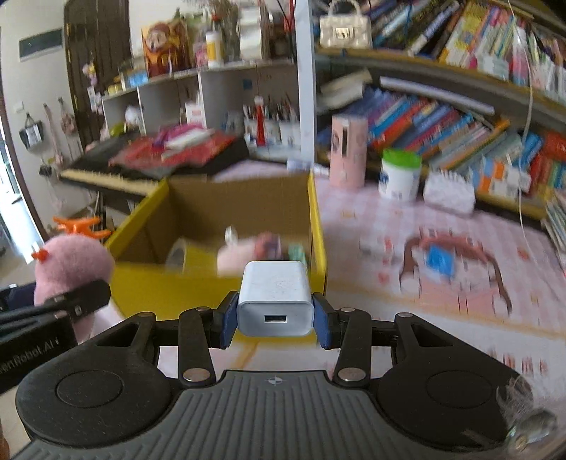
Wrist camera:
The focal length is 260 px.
From the viewpoint of this photo, the pink checked tablecloth at (406, 219) is forty-eight centimetres away.
From the viewpoint of this photo, the spot at pixel (201, 174) is sixty-six centimetres away.
From the viewpoint of this photo, the white USB charger at (276, 301) is twelve centimetres away.
From the viewpoint of this photo, the tape roll at (177, 253) is thirty-one centimetres away.
From the viewpoint of this photo, the spot at pixel (103, 417) is four centimetres away.
From the viewpoint of this photo, the spot at pixel (93, 153) is one hundred centimetres away.
Of the spot at pixel (66, 226) and the spot at pixel (438, 160), nearest the camera position is the spot at pixel (66, 226).
The segment joining the white USB charger at (276, 301) and the pink checked tablecloth at (406, 219) has a length of forty-five centimetres.
